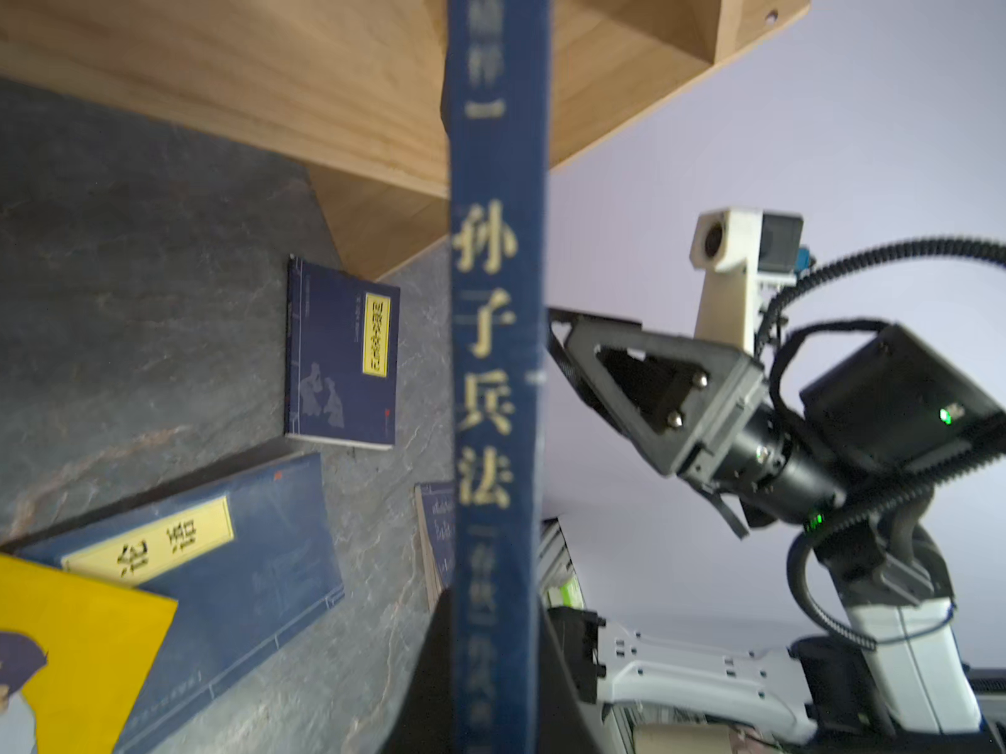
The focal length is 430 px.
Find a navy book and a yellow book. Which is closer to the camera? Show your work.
Navy book: pixel (342, 312), depth ≈ 48.0 cm
Yellow book: pixel (12, 650), depth ≈ 21.1 cm
Compare the depths: 21.1 < 48.0
Closer to the camera: yellow book
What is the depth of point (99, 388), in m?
0.288
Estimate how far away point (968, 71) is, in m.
0.517
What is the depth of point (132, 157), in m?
0.354
